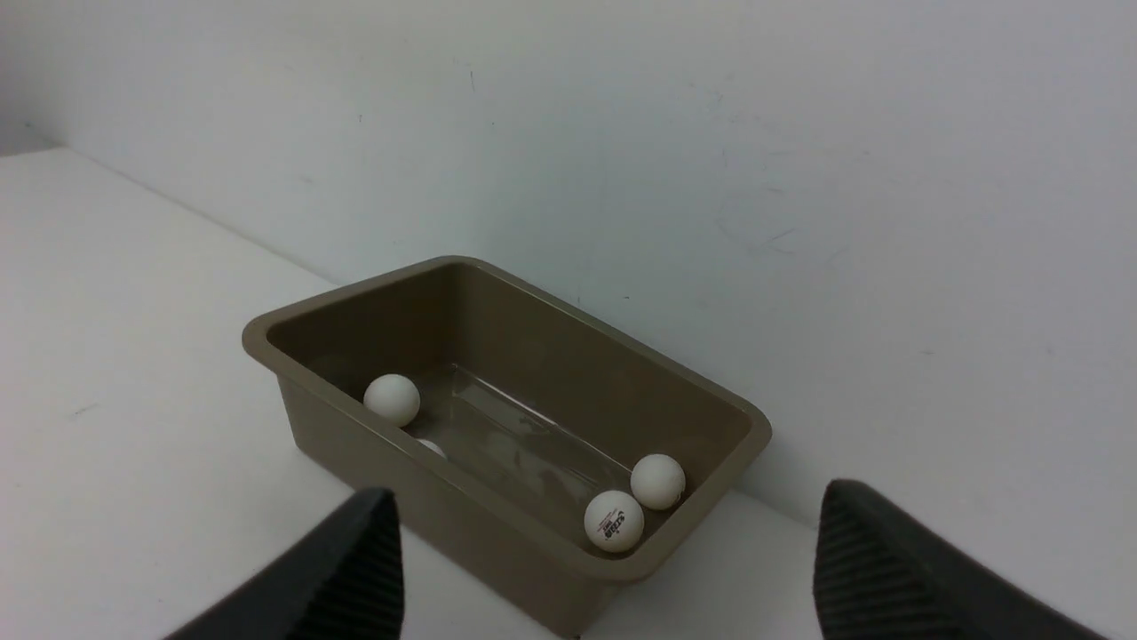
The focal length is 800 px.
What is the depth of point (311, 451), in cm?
55.3
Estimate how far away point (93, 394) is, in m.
0.567
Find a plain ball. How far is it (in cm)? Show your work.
Location: (393, 398)
Opposite edges: (371, 383), (417, 412)
Size in pixels = √((417 − 371)² + (412 − 383)²) = 54 px
True size ≈ 3.9 cm
Depth = focal length × true size / size in pixels = 800 × 3.9 / 54 = 57.8 cm
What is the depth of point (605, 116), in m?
0.591
